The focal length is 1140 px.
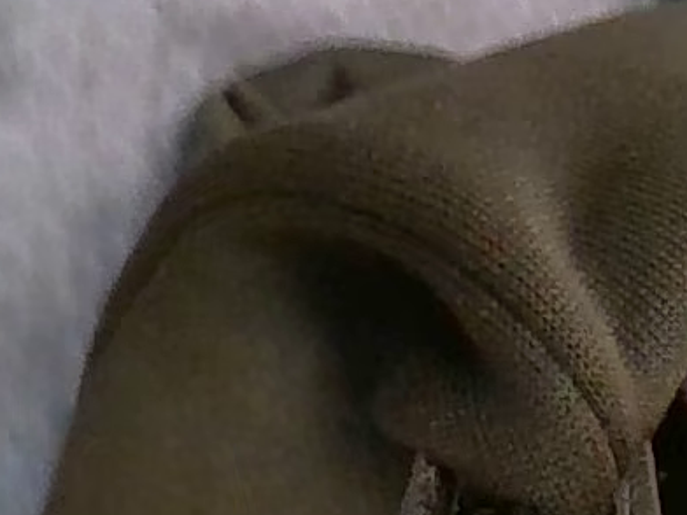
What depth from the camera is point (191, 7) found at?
243 mm

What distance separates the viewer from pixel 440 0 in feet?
0.942

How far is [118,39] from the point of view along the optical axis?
230 mm

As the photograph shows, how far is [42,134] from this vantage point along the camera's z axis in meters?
0.221

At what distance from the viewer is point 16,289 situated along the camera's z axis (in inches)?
8.64

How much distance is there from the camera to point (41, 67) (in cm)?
22.0

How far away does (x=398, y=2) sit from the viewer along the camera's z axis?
279mm

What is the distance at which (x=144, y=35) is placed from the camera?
23.5 cm

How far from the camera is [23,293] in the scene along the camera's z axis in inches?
8.68
